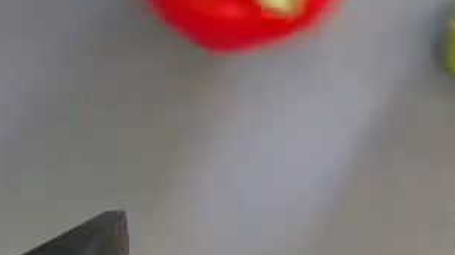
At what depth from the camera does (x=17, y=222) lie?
0.621 feet

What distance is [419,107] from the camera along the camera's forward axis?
19.7 cm

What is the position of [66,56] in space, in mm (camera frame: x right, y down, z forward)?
(-58, -26, 184)

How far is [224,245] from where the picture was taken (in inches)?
7.79

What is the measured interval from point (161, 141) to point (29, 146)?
0.160ft

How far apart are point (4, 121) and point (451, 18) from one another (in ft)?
0.584

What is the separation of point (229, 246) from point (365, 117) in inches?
3.04

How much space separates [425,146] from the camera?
20.0 centimetres

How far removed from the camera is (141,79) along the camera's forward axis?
0.187m

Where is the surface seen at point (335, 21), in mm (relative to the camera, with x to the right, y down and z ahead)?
(43, -41, 190)

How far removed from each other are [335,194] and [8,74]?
5.28 inches

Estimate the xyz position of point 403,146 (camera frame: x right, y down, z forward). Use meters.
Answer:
(0.074, 0.008, 0.199)

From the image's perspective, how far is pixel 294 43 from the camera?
0.621 ft

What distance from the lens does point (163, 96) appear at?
0.617ft

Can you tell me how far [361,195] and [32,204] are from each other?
0.431 ft

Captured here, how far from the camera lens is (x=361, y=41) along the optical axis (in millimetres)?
191

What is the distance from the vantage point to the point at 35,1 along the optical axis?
0.181 m

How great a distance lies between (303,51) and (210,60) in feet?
0.120
